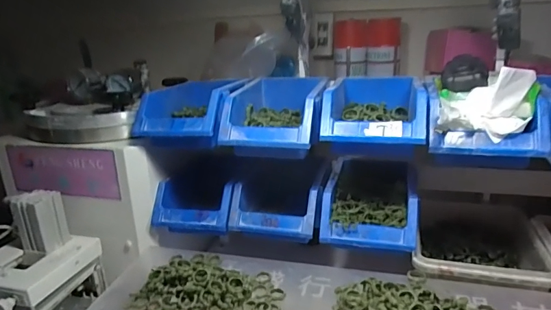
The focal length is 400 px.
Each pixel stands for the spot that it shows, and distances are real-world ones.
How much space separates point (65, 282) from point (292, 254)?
0.38 m

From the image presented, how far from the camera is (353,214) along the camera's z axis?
0.54m

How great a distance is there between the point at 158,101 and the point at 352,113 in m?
0.28

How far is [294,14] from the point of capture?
54.8 cm

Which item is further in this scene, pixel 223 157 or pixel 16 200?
pixel 223 157

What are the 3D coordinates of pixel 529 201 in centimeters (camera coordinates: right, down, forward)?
(42.7, 7.9, 66.8)

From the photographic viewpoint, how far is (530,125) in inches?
17.08

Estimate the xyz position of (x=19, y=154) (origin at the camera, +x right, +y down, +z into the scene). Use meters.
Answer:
(-0.392, -0.001, 0.619)

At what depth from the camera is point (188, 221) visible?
58.1cm

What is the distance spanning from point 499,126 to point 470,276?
177mm

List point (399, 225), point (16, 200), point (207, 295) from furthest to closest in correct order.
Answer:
point (16, 200), point (399, 225), point (207, 295)

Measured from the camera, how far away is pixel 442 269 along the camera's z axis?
474mm

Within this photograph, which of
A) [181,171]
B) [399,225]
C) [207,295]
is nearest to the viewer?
[207,295]

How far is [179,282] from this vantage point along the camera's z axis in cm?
46.4

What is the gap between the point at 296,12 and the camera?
0.55 meters

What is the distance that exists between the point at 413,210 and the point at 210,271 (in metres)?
0.26

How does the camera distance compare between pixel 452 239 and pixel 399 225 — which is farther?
pixel 452 239

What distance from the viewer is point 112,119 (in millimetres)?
616

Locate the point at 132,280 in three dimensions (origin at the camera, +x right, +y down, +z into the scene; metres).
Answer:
(-0.182, 0.160, 0.512)

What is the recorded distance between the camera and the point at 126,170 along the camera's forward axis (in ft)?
1.90

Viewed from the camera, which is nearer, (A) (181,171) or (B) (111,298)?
(B) (111,298)

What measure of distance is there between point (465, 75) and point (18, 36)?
102.0 cm

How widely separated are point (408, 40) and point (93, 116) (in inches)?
24.07
